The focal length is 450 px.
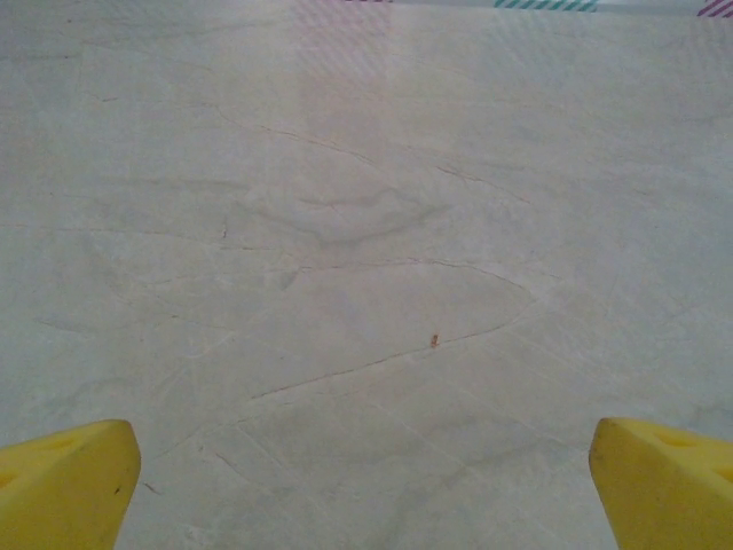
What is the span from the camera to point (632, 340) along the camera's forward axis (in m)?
0.175

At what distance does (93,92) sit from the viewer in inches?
10.69

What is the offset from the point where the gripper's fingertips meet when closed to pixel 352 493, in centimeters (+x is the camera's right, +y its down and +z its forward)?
(-0.3, 3.2, 4.6)

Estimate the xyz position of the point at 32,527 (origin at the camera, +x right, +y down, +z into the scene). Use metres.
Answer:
(-0.048, 0.037, 0.066)

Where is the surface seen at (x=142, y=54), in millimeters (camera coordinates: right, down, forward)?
(-147, -150, 301)

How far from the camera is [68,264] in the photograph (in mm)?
190

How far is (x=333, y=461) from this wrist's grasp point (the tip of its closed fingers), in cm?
5.8

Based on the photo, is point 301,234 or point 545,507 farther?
point 301,234

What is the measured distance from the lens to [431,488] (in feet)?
0.459

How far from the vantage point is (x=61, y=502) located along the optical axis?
71 mm

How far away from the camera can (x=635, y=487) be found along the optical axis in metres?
0.080

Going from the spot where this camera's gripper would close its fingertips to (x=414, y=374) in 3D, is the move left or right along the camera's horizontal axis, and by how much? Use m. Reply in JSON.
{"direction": "right", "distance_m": 0.019}

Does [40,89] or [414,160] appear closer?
[414,160]

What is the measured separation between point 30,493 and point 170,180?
0.184 m

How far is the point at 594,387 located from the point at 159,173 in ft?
0.717

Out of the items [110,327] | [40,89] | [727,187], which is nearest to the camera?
[110,327]

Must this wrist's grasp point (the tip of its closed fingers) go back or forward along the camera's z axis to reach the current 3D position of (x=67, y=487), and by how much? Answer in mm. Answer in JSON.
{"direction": "back", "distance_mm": 20}

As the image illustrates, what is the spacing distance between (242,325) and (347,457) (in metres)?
0.064

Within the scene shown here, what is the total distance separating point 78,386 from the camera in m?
0.157

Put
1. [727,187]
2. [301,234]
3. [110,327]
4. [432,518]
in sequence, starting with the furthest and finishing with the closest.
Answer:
1. [727,187]
2. [301,234]
3. [110,327]
4. [432,518]

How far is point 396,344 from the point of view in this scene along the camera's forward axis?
0.171 m

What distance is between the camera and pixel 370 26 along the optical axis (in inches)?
13.27

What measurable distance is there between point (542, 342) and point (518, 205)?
77mm

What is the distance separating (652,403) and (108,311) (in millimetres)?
207

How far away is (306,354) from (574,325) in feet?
0.350

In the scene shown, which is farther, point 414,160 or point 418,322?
point 414,160

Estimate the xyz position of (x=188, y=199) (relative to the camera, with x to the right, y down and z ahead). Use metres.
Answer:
(-0.083, -0.037, 0.216)
